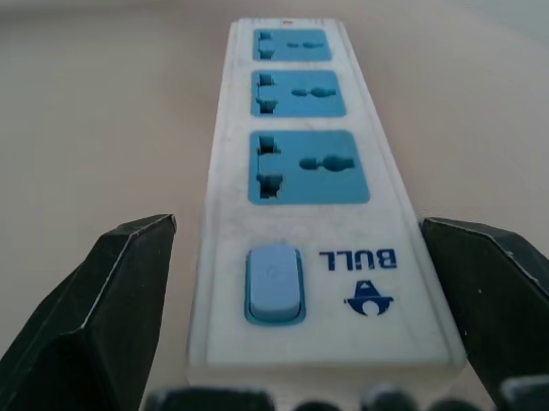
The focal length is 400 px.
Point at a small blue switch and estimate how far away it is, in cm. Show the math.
Location: (275, 284)
Edges: (275, 243), (275, 325)
Apparent span = 325 - 243 = 82 px
Actual span: about 1.8 cm
Depth = focal length * actual span / apparent span = 400 * 1.8 / 82 = 8.8 cm
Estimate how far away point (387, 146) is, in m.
0.12
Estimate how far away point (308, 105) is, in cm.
14.0
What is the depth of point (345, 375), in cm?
7.6
